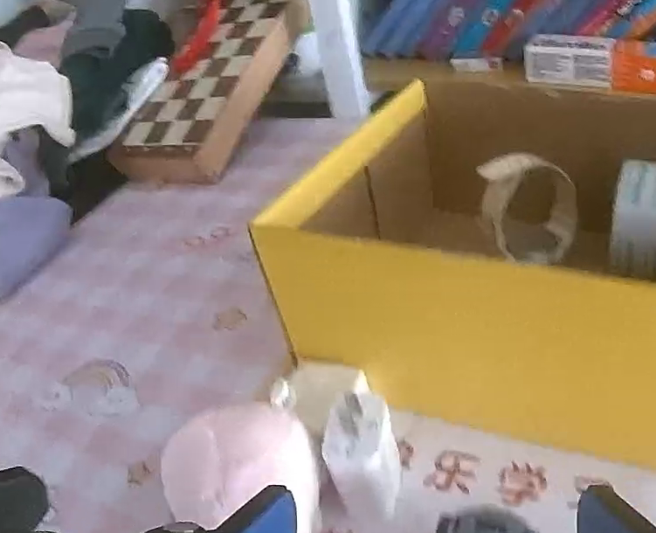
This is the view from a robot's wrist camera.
Q1. camera to the point at (415, 297) longer than camera to the pink checked table at pixel (150, 286)? Return a boolean.
A1. False

Q2. Which one is more distant from the lens: the yellow box at pixel (508, 338) or the point at pixel (530, 211)? Answer in a sentence.
A2. Between the point at pixel (530, 211) and the yellow box at pixel (508, 338), the one that lies farther from the camera is the point at pixel (530, 211).

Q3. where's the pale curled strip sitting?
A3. inside the yellow box

Q4. How far off is the point at pixel (648, 220) from whoever took this picture, in mm? Answer in a sentence.
A4. The camera is separated from the point at pixel (648, 220) by 356 mm.

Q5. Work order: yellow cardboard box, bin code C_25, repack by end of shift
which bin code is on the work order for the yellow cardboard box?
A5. C_25

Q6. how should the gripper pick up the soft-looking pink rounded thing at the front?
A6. Close the jaws gently around its middle and stop at light contact so it isn't squashed.

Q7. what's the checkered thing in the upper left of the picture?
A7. a wooden chessboard

